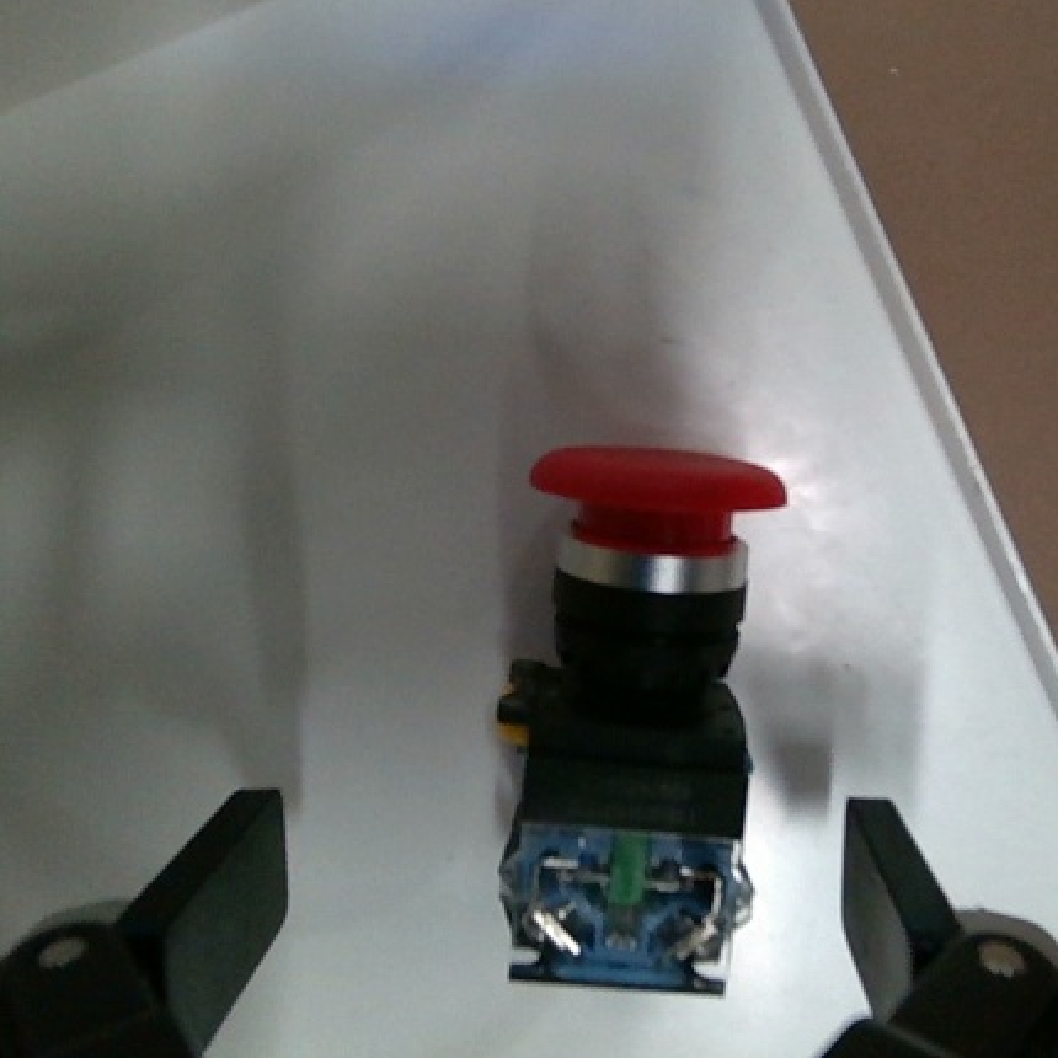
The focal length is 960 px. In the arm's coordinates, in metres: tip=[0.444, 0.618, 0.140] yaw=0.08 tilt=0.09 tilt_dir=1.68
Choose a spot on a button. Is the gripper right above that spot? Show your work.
Button: at (636, 695)
Where the gripper would land: (573, 820)
Error right in the picture ≈ 0.011 m
Error up in the picture ≈ 0.026 m
Picture right, in the arm's axes = (cos(yaw), sin(yaw)) = (cos(0.08), sin(0.08)) = (0.997, 0.080)
Picture up, in the arm's axes = (-sin(yaw), cos(yaw)) = (-0.080, 0.997)
Move = error right × picture right + error up × picture up = 0.011 × (0.997, 0.080) + 0.026 × (-0.080, 0.997) = (0.009, 0.027) m
New position = tip + move = (0.444, 0.618) + (0.009, 0.027) = (0.453, 0.645) m
Distance to move = √(0.009² + 0.027²) = 0.028 m
Lined up (within 0.02 m)? 0.028 ≥ 0.02, so no
